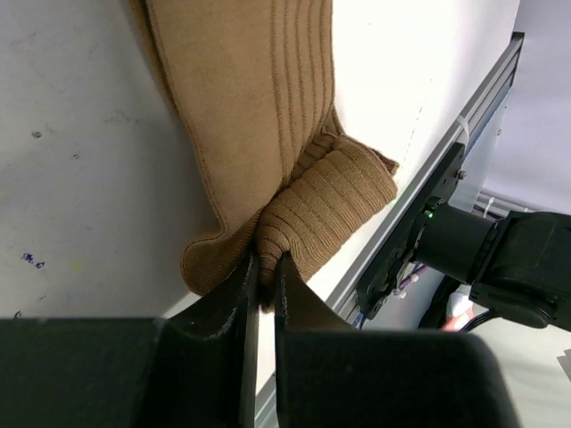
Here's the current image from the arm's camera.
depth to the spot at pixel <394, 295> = 41.3 cm
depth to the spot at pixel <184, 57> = 9.3 cm
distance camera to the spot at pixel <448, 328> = 63.3 cm
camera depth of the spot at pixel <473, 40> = 29.6 cm
